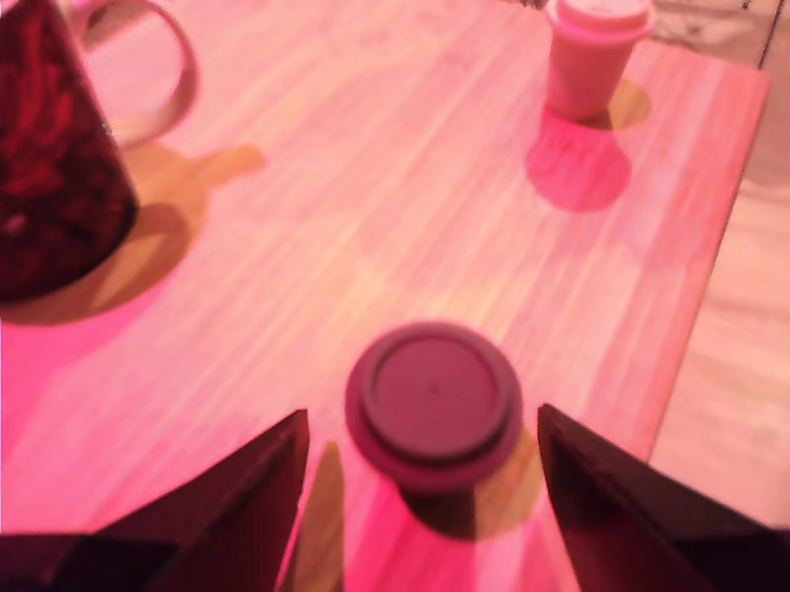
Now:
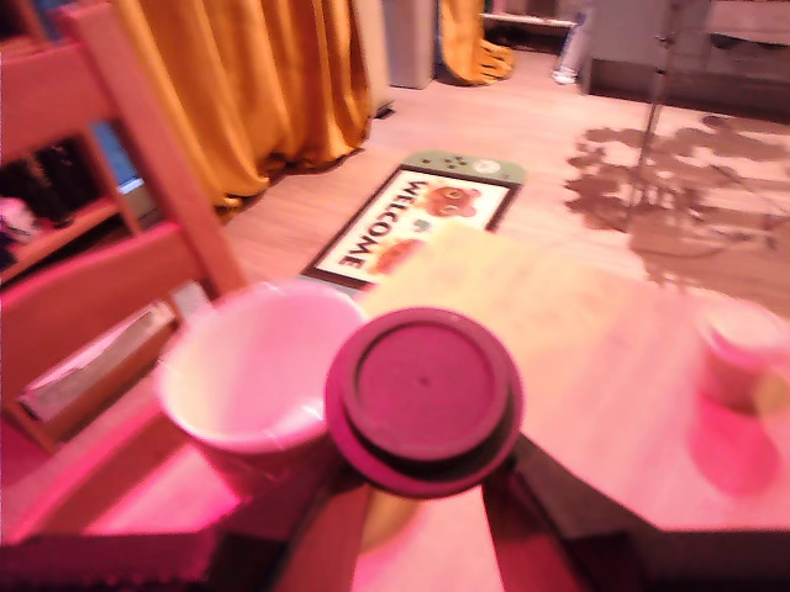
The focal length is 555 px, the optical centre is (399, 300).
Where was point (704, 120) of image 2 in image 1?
out of view
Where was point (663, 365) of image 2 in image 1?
[508, 83]
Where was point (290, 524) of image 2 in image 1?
on the gripper
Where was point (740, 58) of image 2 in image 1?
out of view
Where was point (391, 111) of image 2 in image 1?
out of view
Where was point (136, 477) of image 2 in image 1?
out of view
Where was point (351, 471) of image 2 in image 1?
on the gripper
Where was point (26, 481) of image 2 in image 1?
out of view
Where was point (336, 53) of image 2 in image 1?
out of view
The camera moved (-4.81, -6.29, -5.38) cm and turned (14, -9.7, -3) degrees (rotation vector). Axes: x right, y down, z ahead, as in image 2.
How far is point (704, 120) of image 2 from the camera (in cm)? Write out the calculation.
Same point in image 1: out of view, so can't triangulate
Depth by eye ≈ 201.4 cm
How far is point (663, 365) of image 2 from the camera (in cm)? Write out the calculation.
Same point in image 1: (508, 83)
Lens distortion: small
With the camera's turn undone = (508, 83) rotated by (-14, 9.7, 3) degrees = (608, 230)
Disparity in y = 230 − 365 = -135 px
Pixels from centre = 230 − 300 = -70 px
Depth = (focal length × move down − pixels from centre × move ahead) / disparity = (555 × (-6.29) − (-70) × (-5.38)) / (-135) = (-3490.95 − 376.6) / (-135) = -3867.55 / (-135) = 28.6 cm
